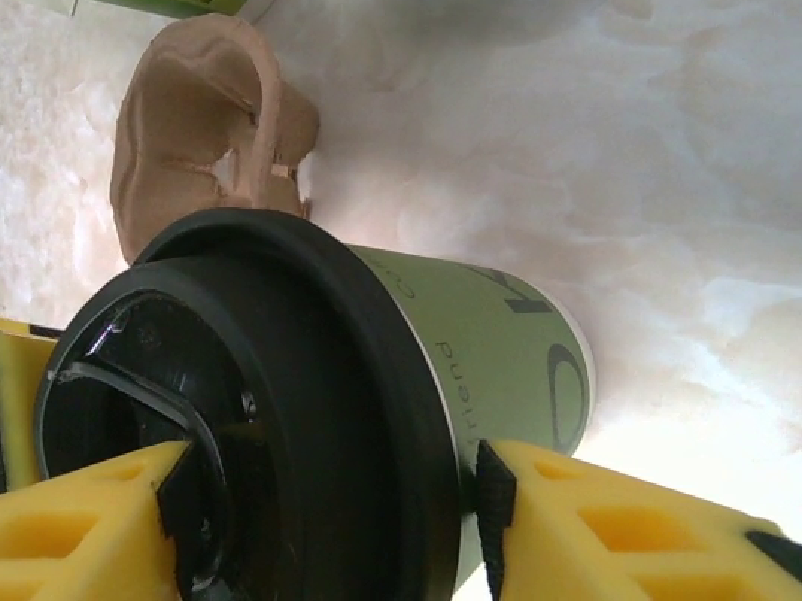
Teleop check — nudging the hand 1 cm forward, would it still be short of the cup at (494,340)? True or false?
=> True
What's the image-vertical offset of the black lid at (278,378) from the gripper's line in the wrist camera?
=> Up 2.4 cm
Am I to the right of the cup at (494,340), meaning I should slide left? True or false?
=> False
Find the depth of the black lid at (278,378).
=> 7.7 cm
